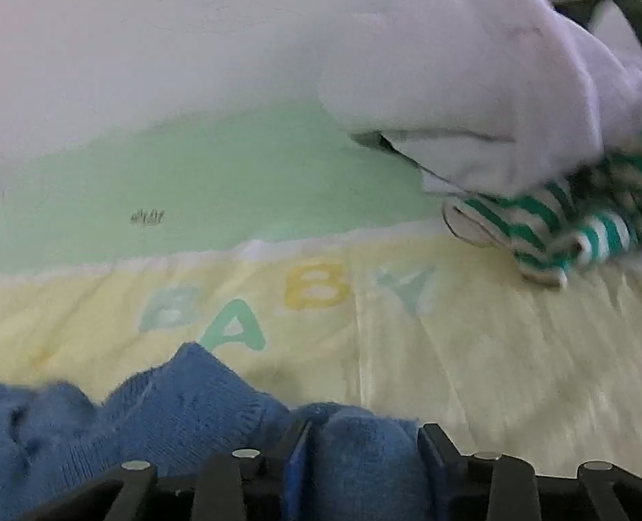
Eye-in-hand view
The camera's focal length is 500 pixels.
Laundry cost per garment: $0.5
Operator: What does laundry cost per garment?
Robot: $0.5
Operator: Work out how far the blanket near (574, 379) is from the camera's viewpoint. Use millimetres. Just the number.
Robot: 191
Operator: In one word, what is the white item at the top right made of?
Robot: Fabric
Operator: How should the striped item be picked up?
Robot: Pinch a loose fold gently and lift it slowly so it doesn't snag.
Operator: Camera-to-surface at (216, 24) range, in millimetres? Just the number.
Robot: 432
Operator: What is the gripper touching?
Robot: blue fabric
